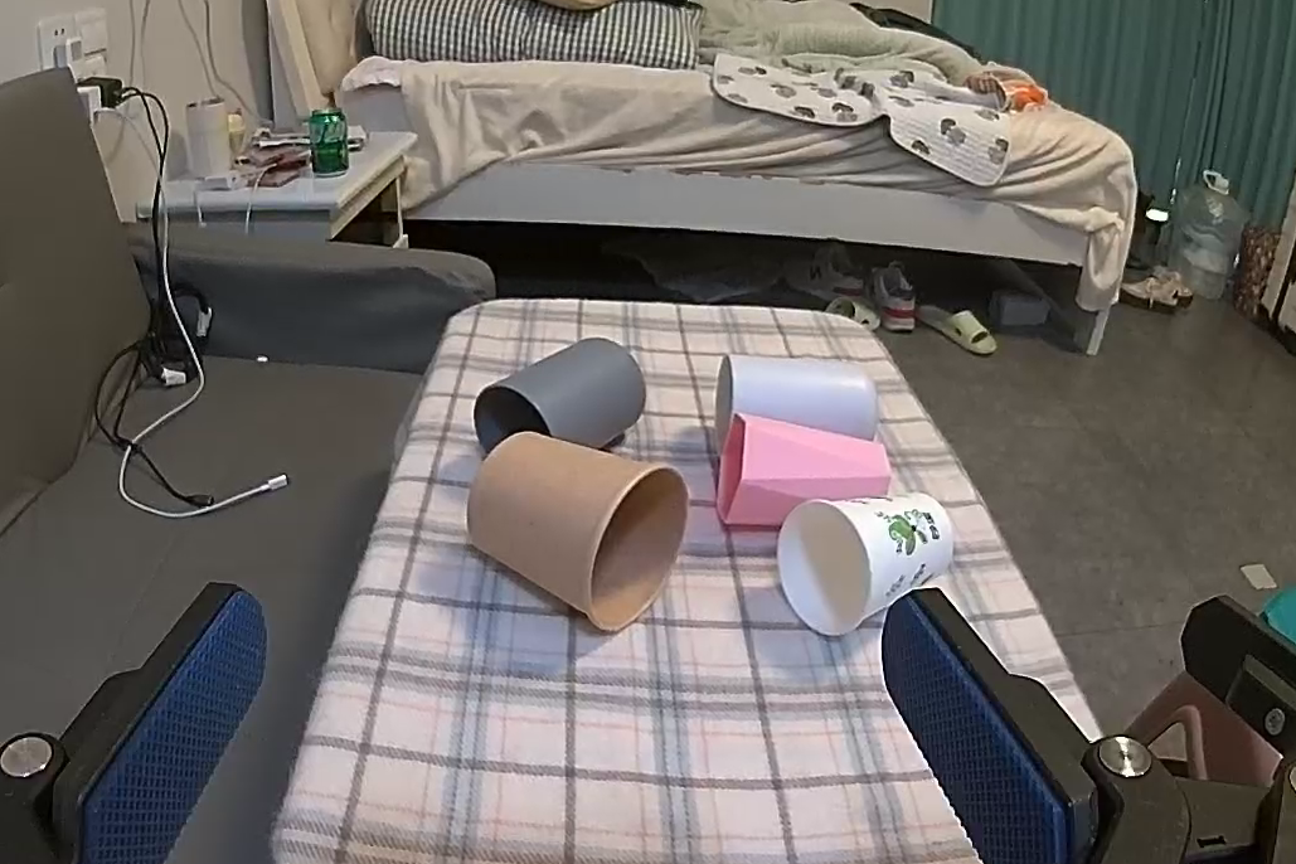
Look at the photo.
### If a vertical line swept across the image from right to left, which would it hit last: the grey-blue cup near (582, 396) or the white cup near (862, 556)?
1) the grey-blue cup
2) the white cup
1

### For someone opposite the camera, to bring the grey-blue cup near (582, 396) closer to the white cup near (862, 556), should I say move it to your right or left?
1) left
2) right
1

